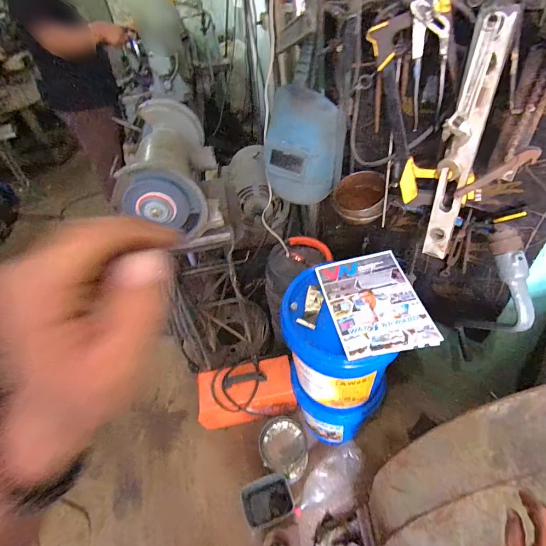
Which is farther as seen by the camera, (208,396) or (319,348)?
(208,396)

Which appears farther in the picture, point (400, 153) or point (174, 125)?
point (174, 125)

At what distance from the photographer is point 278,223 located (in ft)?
4.681

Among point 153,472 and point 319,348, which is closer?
point 319,348

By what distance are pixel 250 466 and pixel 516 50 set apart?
1533mm

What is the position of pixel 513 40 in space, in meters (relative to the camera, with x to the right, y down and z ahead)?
(0.406, -0.392, 0.542)

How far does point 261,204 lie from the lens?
133.6 cm

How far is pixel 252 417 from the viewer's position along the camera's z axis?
49.48 inches

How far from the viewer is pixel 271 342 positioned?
1.559 m

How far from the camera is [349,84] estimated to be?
0.746m

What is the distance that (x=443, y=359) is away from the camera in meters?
1.212

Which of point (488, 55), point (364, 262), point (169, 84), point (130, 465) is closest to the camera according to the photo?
point (488, 55)

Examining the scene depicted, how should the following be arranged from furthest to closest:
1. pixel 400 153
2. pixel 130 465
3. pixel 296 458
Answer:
pixel 130 465 → pixel 296 458 → pixel 400 153

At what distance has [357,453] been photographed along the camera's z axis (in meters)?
1.239

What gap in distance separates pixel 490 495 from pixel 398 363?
0.797 metres

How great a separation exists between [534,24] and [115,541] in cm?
196.8

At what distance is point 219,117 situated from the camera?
2545 millimetres

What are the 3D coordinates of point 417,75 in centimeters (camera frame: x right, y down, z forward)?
(27.4, -37.5, 60.9)

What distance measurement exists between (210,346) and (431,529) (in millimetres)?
1136

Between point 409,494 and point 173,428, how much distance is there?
1.113 meters

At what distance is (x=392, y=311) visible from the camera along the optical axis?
0.777 meters

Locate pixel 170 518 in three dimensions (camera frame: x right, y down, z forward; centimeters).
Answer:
(-41.1, 98.8, 128.8)

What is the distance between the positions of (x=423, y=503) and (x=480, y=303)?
1.868 ft
